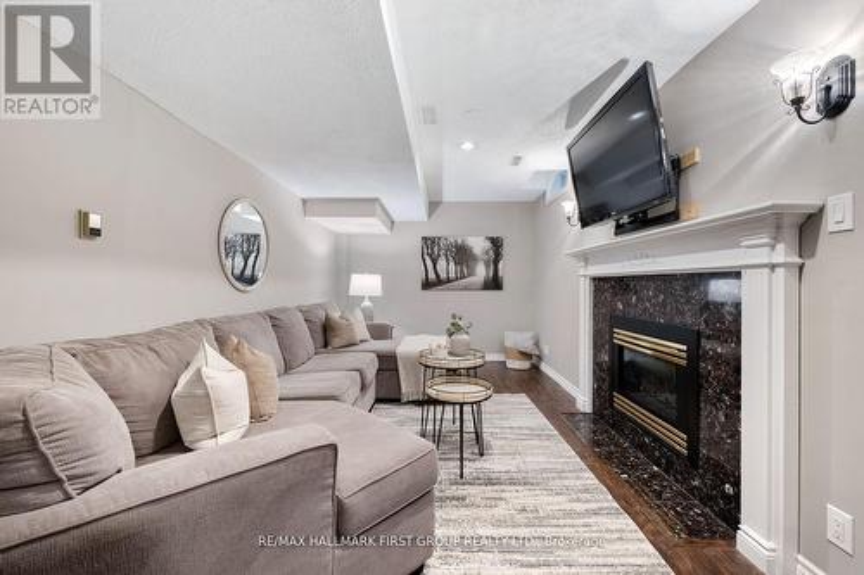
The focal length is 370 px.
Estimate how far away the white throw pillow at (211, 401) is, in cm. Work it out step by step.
Opposite edges: (204, 340), (204, 448)
True size ≈ 40.1 cm
Size in the image = 448 - 340 = 108 px
Depth = focal length × true size / size in the image = 370 × 40.1 / 108 = 137.4 cm
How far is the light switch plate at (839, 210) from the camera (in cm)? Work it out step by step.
Opposite edges: (839, 193), (839, 232)
True size ≈ 13.6 cm
Size in the image = 232 - 193 = 39 px
Depth = focal length × true size / size in the image = 370 × 13.6 / 39 = 129.0 cm
